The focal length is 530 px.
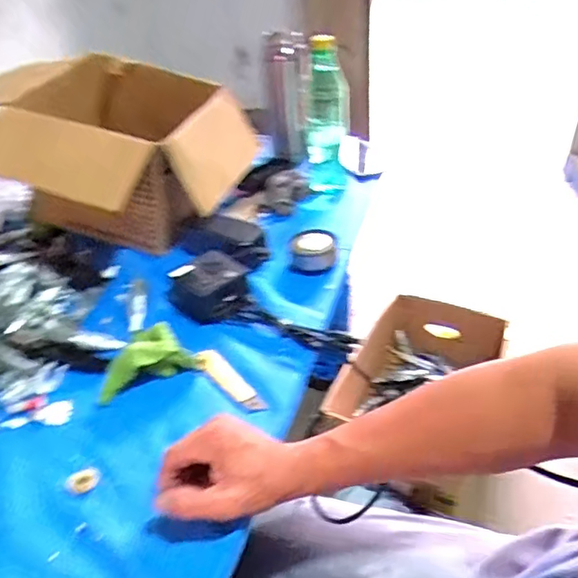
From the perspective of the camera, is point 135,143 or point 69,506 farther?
point 135,143

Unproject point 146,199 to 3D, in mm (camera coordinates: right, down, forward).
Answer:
(-193, -121, 721)

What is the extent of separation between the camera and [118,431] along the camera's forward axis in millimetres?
530

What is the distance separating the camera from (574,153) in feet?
5.86

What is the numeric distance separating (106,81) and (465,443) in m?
0.72

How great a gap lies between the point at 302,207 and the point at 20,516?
56.2cm

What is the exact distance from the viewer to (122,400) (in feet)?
1.83

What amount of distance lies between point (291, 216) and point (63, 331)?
373 millimetres

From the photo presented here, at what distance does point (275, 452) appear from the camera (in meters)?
0.44

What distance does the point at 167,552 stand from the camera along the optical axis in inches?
16.96

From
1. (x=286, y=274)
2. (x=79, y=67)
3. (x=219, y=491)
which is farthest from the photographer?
(x=79, y=67)

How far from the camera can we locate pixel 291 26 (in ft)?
5.82

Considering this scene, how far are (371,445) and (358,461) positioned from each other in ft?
0.06

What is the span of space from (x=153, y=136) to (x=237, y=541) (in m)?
0.66

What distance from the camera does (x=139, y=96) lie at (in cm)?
82.0

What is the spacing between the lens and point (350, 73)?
207.4 cm

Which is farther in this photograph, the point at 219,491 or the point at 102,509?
the point at 102,509

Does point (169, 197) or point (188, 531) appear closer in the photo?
point (188, 531)

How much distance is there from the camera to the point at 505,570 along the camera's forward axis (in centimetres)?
45.4

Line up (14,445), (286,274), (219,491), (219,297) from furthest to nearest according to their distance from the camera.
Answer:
(286,274) > (219,297) > (14,445) > (219,491)

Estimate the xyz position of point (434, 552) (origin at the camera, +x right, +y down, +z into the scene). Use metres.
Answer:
(0.134, 0.243, 0.487)

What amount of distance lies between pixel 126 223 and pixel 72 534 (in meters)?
0.43

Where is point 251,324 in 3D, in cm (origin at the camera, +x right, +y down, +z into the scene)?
(-4.5, 4.2, 62.9)
